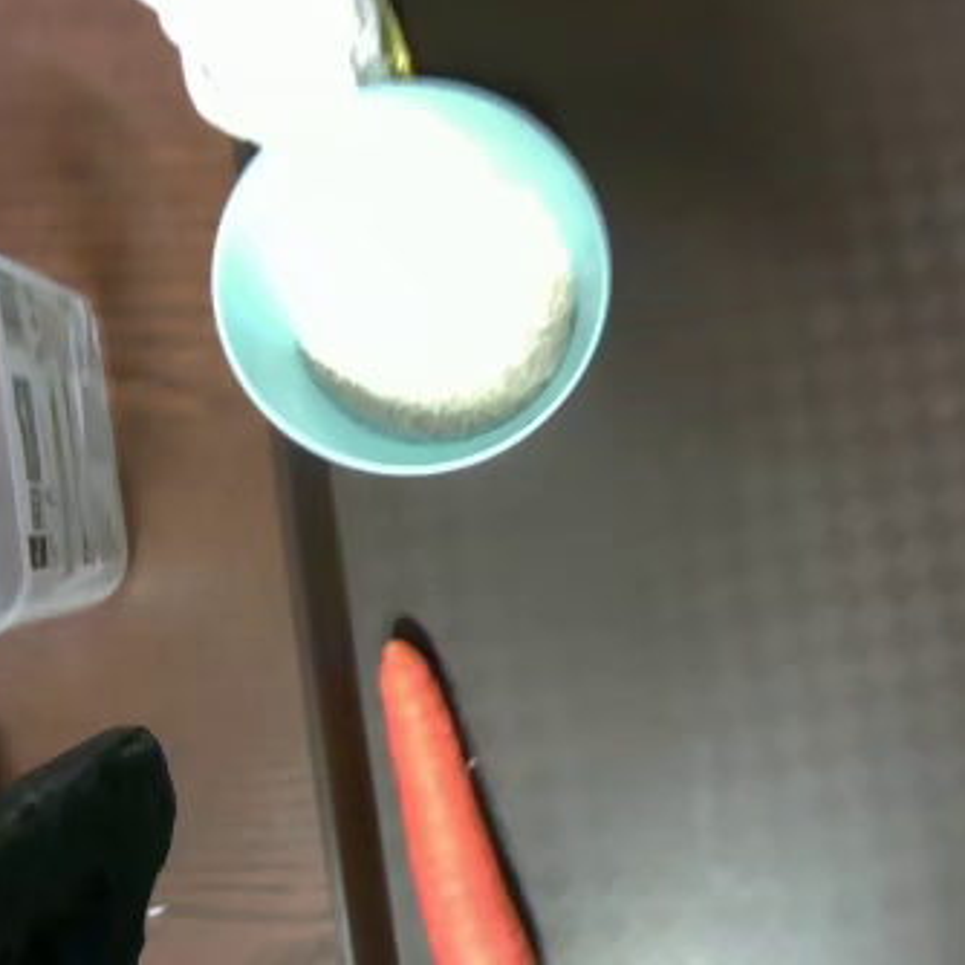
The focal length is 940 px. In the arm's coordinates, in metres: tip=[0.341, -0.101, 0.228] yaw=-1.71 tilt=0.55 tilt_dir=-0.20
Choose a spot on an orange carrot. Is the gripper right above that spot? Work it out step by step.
Orange carrot: pixel (469, 908)
Where the gripper would land: (589, 607)
Error right in the picture ≈ -0.036 m
Error up in the picture ≈ -0.093 m
Picture right, in the arm's axes = (cos(yaw), sin(yaw)) = (cos(-1.71), sin(-1.71)) = (-0.139, -0.990)
Picture up, in the arm's axes = (-sin(yaw), cos(yaw)) = (0.990, -0.139)
Move = error right × picture right + error up × picture up = -0.036 × (-0.139, -0.990) + (-0.093) × (0.990, -0.139) = (-0.087, 0.049) m
Target = tip + move = (0.341, -0.101) + (-0.087, 0.049) = (0.254, -0.052) m
Distance to move = √((-0.087)² + 0.049²) = 0.100 m
Lined up (within 0.02 m)? 0.100 ≥ 0.02, so no
